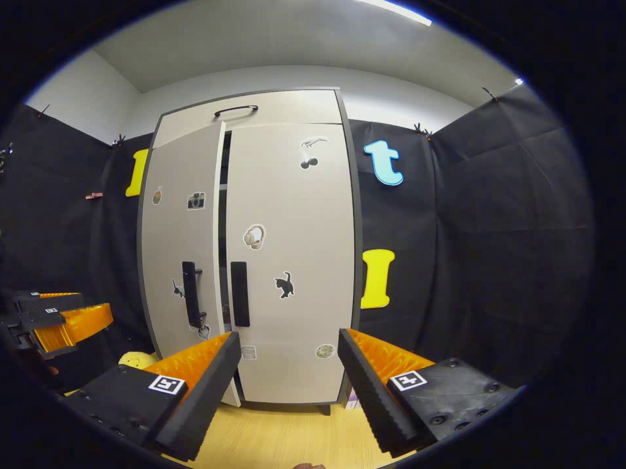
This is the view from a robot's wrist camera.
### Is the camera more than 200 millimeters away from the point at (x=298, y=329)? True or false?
true

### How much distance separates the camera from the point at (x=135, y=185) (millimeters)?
765 millimeters

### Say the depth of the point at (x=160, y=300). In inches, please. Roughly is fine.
15 inches

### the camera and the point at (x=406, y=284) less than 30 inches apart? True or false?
false

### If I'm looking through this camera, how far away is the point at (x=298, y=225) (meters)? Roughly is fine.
0.42 meters

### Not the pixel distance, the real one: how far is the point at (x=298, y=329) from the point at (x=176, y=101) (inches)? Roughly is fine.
74 inches

